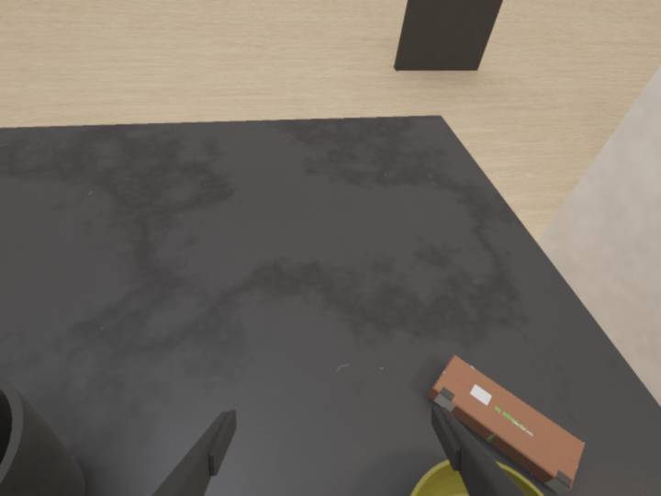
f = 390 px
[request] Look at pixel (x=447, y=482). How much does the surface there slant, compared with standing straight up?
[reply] ~41 degrees
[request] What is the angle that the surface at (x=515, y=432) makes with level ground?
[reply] ~0 degrees
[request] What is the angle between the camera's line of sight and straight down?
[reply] ~43 degrees
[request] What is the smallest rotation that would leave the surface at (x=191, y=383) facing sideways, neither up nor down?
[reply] ~90 degrees
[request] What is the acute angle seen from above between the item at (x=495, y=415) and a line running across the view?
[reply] ~39 degrees
